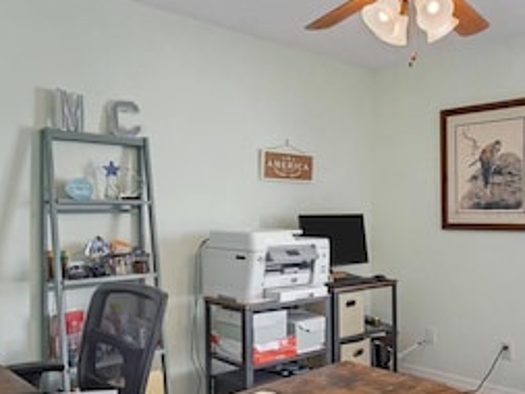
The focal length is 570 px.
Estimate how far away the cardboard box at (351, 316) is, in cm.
367.6
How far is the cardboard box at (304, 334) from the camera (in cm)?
339.8
